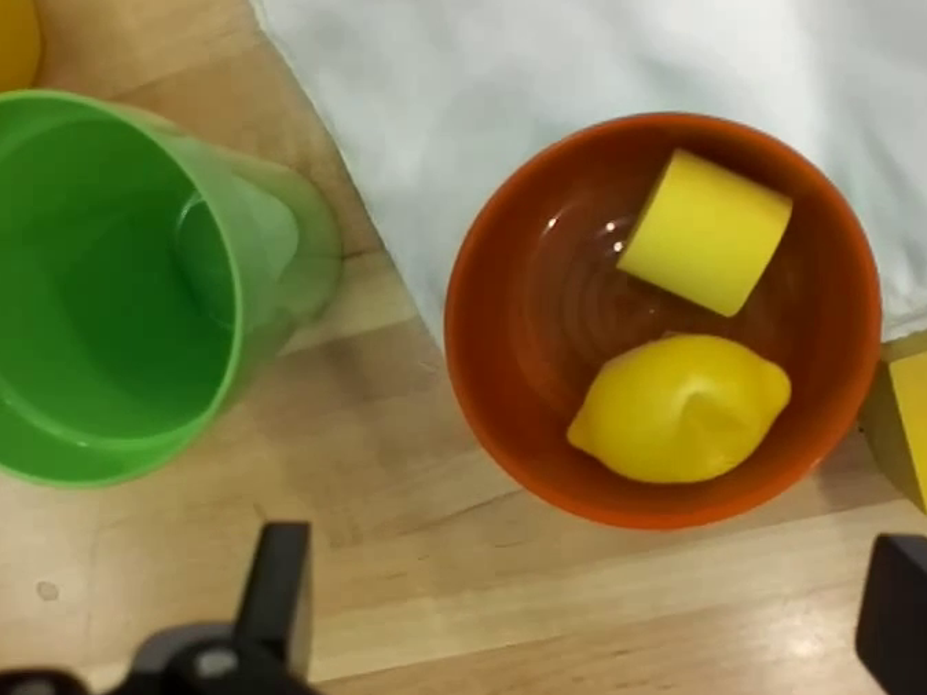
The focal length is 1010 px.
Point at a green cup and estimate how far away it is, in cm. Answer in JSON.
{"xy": [90, 296], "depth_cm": 30.5}
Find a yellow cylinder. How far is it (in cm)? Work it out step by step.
Location: (706, 233)
Edge pixels: (644, 206), (768, 263)
Apparent size = √((768 - 644)² + (263 - 206)²) = 136 px
Actual size ≈ 3.7 cm
Depth = focal length · actual size / apparent size = 1010 · 3.7 / 136 = 27.5 cm
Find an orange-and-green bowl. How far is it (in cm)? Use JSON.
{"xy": [537, 296], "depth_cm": 32.6}
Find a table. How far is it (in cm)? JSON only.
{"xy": [475, 619], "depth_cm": 39.0}
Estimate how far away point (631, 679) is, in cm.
38.5
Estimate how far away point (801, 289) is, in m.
0.299
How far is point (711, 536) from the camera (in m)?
0.365
